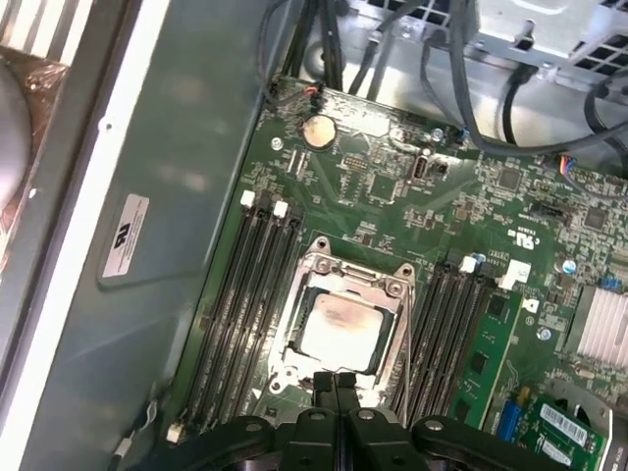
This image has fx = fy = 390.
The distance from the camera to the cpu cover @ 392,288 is twenty-four centimetres.
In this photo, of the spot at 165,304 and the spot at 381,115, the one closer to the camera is the spot at 165,304.
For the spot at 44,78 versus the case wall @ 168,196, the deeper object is the spot at 44,78.
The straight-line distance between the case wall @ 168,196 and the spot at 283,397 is fifteen centimetres.
